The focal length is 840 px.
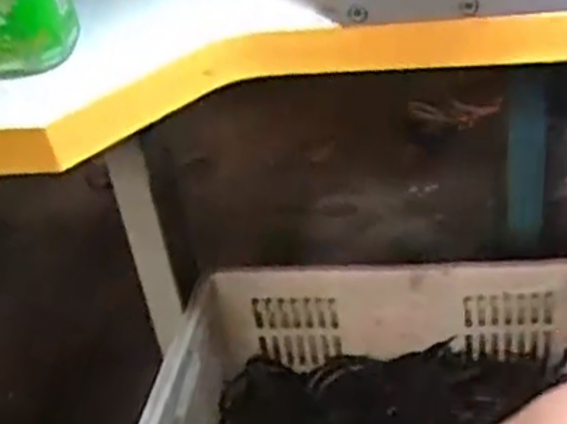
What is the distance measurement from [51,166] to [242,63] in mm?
170

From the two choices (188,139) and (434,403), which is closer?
(434,403)

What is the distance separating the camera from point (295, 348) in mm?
1178

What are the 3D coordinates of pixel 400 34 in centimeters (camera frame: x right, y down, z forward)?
(8.7, -13.1, 61.6)

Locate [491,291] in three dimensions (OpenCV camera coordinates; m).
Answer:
(0.270, 0.103, 1.067)

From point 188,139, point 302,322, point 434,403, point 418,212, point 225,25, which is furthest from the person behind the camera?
point 418,212

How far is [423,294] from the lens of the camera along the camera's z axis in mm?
1088

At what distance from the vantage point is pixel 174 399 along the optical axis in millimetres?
988

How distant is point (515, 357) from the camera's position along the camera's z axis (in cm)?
110.8

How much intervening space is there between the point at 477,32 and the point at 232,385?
2.134ft

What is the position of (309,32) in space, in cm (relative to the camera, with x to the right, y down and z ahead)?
(2.0, -13.7, 64.6)

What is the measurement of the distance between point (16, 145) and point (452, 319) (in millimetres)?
682

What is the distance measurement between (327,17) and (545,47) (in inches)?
6.65

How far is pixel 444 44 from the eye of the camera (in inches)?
24.20

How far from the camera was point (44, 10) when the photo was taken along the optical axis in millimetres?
619

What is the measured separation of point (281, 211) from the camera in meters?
1.587

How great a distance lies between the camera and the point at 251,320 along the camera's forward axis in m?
1.160

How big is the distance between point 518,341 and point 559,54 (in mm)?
579

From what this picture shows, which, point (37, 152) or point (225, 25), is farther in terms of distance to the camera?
point (225, 25)

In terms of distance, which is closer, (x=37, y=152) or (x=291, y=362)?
(x=37, y=152)

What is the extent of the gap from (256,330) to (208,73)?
56.8cm

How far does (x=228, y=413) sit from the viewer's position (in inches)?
43.96

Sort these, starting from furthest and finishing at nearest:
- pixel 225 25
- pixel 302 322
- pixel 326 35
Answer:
pixel 302 322 > pixel 225 25 > pixel 326 35
